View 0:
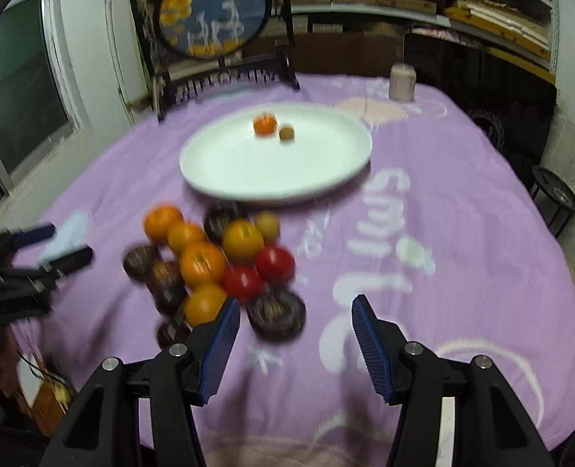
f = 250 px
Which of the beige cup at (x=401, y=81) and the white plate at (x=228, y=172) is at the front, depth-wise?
the white plate
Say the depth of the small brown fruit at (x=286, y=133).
13.6 inches
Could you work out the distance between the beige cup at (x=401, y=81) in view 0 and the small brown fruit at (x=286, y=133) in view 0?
14.0 inches
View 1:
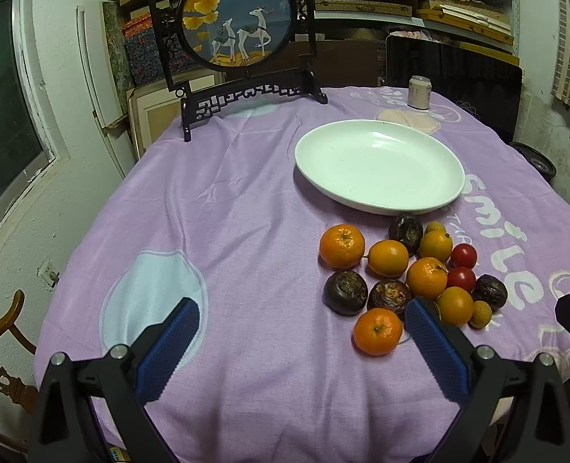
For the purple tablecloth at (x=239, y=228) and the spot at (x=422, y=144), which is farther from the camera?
the spot at (x=422, y=144)
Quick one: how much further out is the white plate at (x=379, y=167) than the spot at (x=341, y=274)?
5.6 inches
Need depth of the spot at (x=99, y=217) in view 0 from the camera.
11.5 inches
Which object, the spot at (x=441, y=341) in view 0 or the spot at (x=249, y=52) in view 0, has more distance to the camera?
the spot at (x=249, y=52) in view 0
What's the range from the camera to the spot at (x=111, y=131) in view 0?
44.8 inches
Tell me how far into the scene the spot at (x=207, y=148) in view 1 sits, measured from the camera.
19.0 inches
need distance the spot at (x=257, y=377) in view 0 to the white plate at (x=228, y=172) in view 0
9.9 inches
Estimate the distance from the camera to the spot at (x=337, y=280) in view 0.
7.9 inches
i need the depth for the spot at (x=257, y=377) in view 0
5.8 inches
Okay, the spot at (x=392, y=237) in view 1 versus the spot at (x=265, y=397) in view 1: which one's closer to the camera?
the spot at (x=265, y=397) in view 1
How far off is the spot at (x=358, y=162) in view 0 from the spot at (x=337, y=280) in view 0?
5.6 inches
